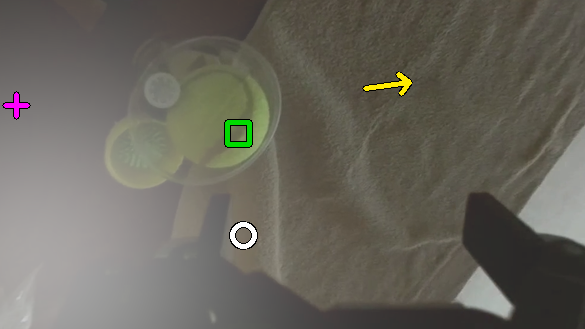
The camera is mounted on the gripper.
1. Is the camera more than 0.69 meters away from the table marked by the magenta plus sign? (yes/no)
no
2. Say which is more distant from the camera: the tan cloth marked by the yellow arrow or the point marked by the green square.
tan cloth marked by the yellow arrow
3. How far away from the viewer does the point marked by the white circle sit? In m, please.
0.433
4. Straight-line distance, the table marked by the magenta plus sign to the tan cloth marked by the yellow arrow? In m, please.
0.364
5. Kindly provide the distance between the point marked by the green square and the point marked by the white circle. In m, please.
0.205
